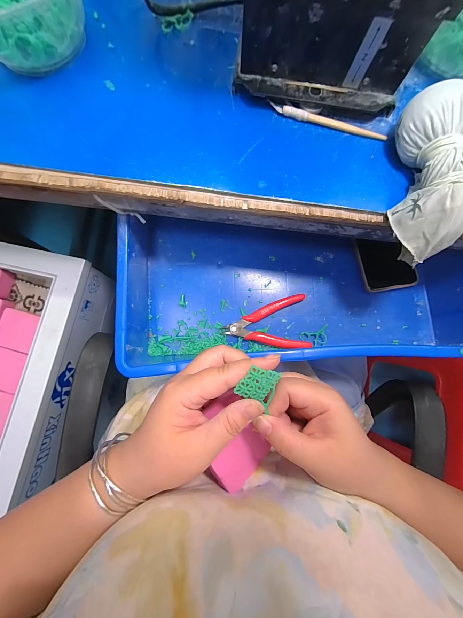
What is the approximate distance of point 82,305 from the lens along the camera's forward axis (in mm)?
401

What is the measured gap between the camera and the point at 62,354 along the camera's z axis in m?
0.373

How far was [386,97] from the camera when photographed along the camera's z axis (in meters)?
0.237

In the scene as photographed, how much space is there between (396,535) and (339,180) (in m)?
0.281

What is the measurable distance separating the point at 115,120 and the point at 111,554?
0.345 meters

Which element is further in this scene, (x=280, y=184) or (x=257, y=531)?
(x=280, y=184)

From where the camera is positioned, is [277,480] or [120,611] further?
[277,480]

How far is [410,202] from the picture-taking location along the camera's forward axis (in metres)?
0.219

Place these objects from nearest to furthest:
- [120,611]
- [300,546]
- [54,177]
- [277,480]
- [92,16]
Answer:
[120,611] → [300,546] → [277,480] → [54,177] → [92,16]

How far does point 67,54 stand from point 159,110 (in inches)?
4.00

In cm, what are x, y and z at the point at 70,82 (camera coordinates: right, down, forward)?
(-16.2, -22.8, 25.0)

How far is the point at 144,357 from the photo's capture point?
33.8 cm

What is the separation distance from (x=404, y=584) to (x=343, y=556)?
3.2 centimetres

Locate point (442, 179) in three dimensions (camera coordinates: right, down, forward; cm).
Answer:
(17.3, -10.5, 20.3)

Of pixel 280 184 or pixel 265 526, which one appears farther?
pixel 280 184

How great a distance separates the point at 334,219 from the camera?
0.242m

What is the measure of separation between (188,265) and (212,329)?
10.0 centimetres

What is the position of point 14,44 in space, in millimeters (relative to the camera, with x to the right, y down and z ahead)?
(-193, -236, 222)

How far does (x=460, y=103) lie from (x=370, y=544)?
0.326 meters

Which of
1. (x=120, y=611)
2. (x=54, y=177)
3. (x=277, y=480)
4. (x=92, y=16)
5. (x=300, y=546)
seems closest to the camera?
(x=120, y=611)

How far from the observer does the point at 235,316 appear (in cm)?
35.8

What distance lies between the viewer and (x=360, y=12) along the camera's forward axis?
183mm

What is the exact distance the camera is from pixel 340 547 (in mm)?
148
